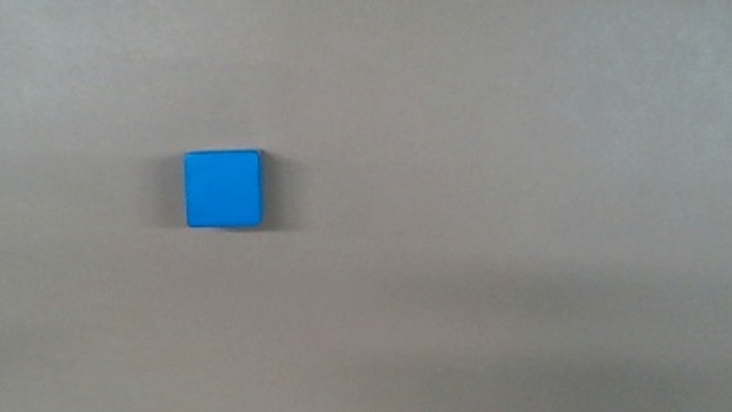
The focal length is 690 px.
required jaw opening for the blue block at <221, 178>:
5.2 centimetres
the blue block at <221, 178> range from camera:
45.5 centimetres
